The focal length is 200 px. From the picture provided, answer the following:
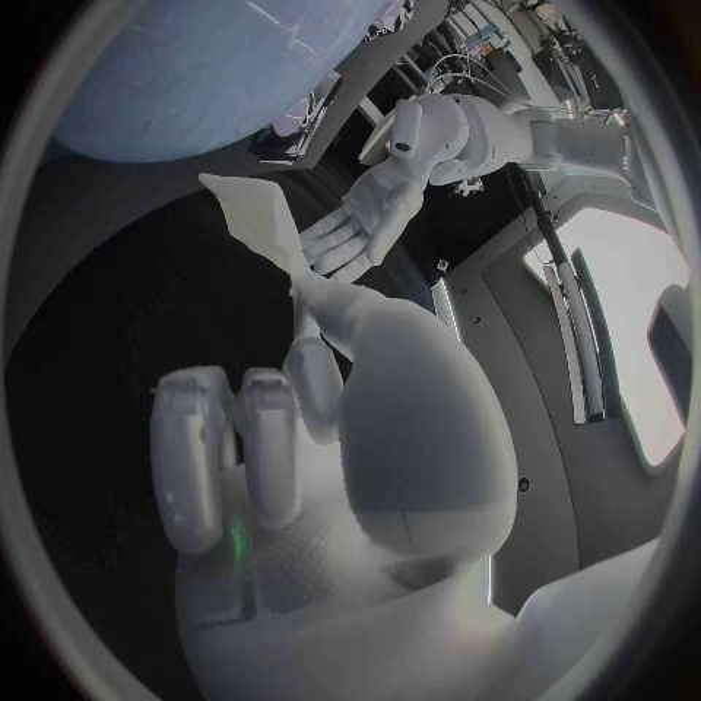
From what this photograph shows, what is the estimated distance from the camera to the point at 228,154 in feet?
0.74

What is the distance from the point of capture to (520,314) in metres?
1.48

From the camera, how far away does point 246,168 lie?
295 millimetres

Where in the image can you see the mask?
(260, 219)

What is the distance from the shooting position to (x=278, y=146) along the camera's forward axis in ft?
1.01

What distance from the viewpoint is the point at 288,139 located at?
312mm
